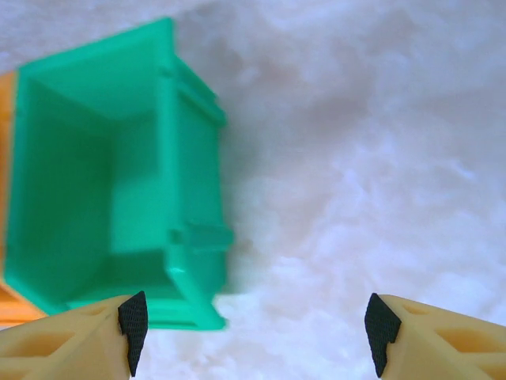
The z-distance from the camera to the green bin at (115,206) is 260 millimeters.
From the hand's current position, the green bin is to the left.
